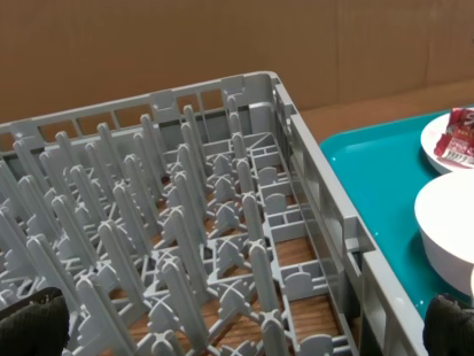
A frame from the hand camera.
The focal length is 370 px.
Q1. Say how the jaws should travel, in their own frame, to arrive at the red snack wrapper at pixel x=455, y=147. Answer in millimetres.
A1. right 217mm; down 71mm; forward 294mm

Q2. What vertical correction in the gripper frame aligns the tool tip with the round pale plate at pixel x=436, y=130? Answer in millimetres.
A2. down 70mm

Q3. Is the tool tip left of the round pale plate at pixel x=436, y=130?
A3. yes

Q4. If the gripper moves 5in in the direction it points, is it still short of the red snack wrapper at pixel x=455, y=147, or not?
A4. yes

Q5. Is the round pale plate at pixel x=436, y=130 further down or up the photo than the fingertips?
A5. up

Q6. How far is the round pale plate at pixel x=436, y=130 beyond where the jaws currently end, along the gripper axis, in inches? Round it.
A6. 14in

